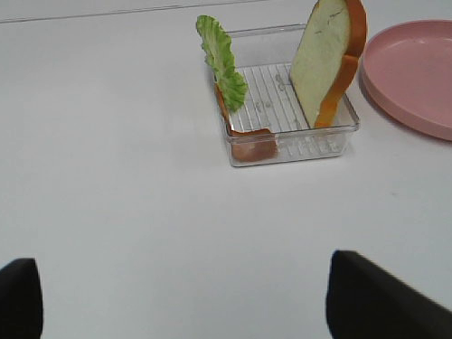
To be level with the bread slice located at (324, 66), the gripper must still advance 37.3 cm.
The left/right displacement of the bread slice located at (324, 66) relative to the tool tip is 15.5 cm right.
